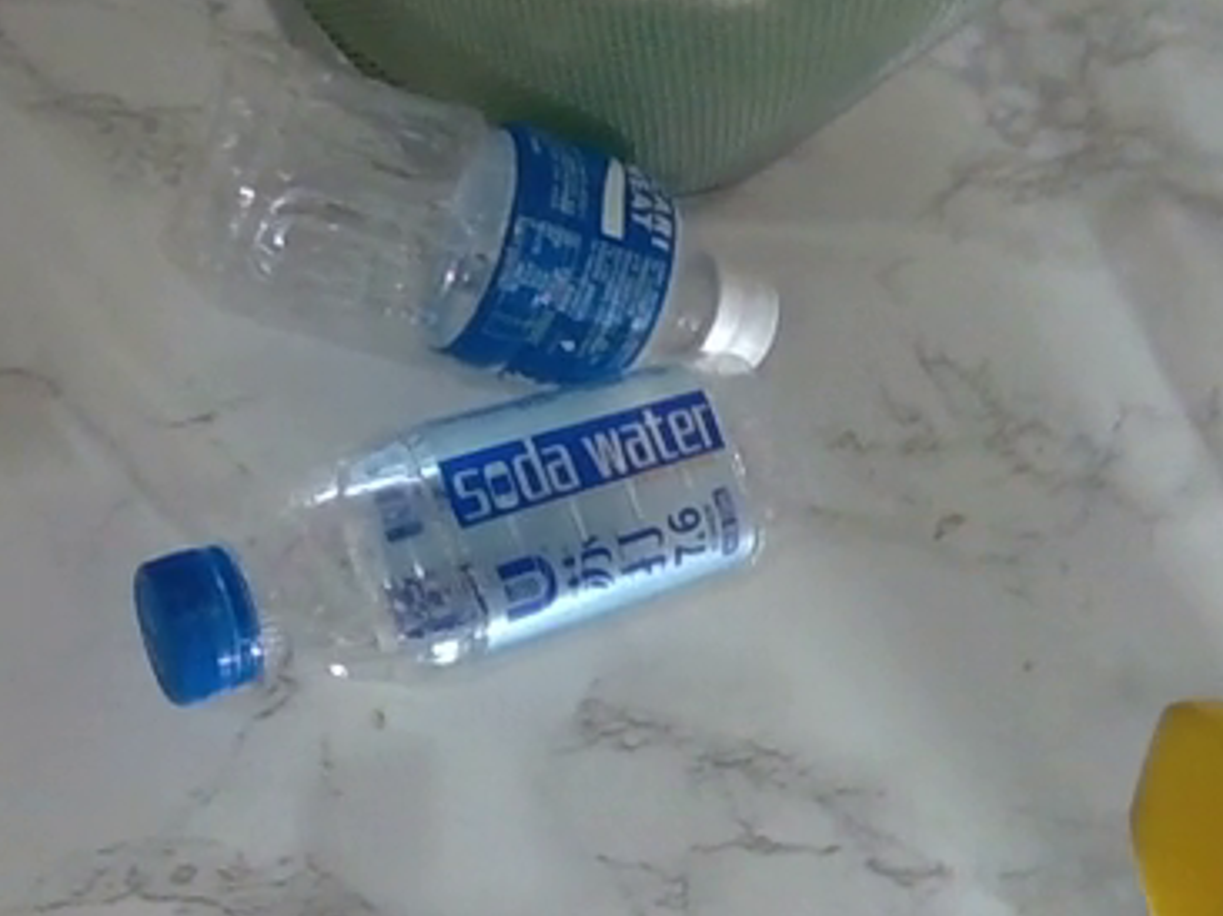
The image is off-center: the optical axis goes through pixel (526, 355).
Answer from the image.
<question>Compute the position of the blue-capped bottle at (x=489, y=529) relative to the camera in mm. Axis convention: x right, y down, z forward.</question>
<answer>(-8, 39, 292)</answer>
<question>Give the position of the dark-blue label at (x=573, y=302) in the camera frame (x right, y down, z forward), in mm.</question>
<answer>(11, -13, 325)</answer>
